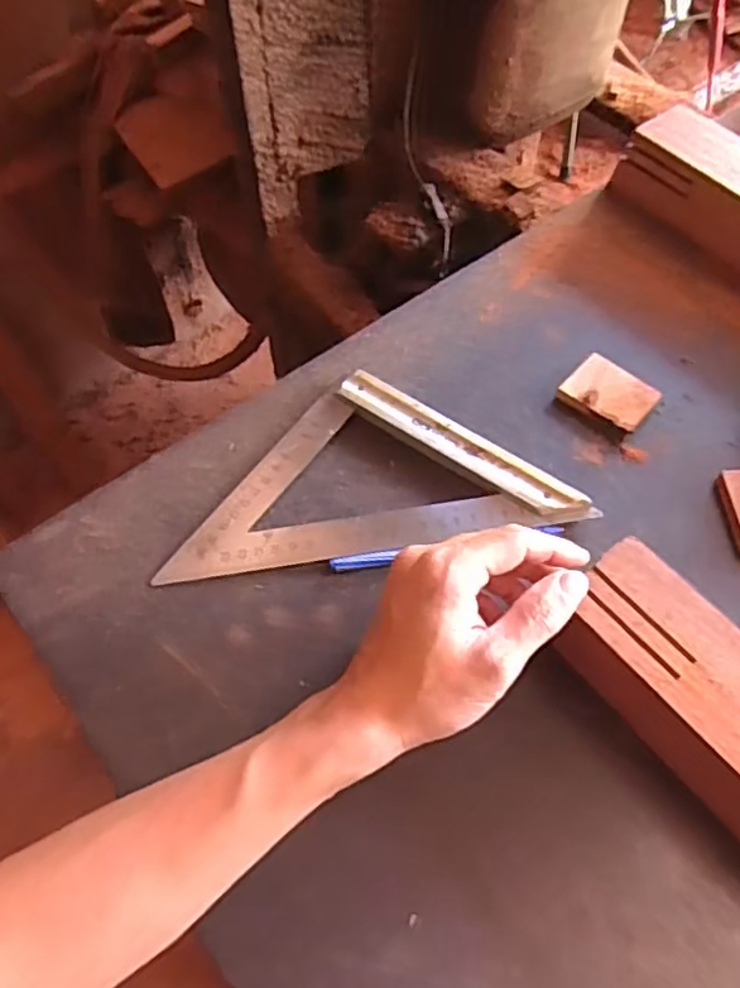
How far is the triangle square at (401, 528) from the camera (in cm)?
46.2
